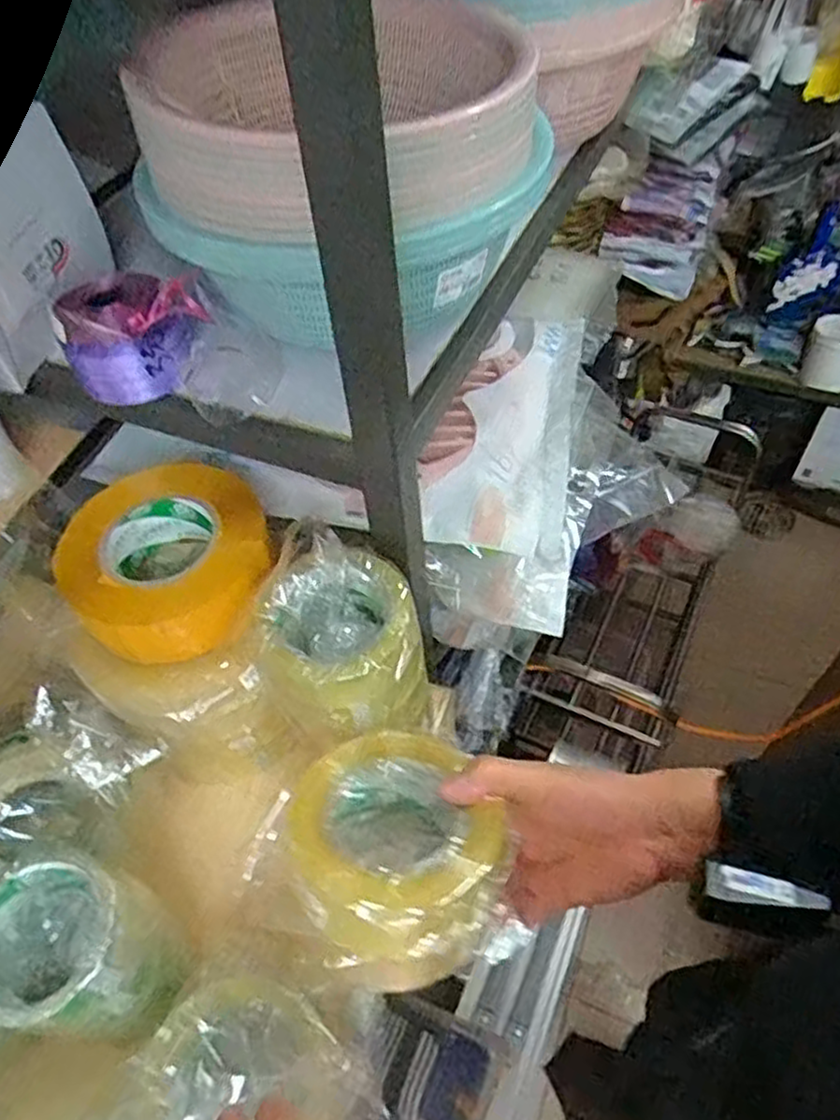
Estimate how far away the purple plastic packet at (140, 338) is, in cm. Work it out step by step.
Edges: (53, 316), (210, 317)
Physical span ≈ 11.7 cm
Apparent span = sqrt((210 - 53)^2 + (317 - 316)^2) = 157 px
Focal length ≈ 740 px
Depth = focal length * physical span / apparent span = 740 * 11.7 / 157 = 55.1 cm
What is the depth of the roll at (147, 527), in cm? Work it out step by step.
Edges: (51, 563), (271, 563)
Physical span ≈ 16.1 cm
Apparent span = 271 - 51 = 220 px
Depth = focal length * physical span / apparent span = 740 * 16.1 / 220 = 54.2 cm
